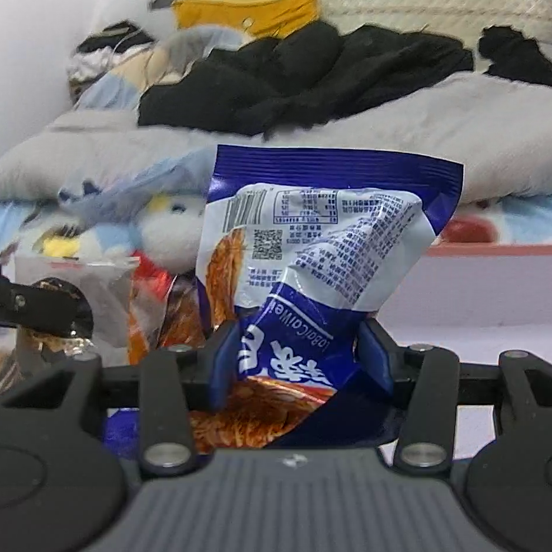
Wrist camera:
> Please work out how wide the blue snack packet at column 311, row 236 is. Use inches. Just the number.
3.1
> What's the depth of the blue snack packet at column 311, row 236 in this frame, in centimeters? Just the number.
15.3
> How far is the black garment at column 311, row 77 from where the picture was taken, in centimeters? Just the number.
89.9
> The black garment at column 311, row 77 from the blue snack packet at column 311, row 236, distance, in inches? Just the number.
32.0
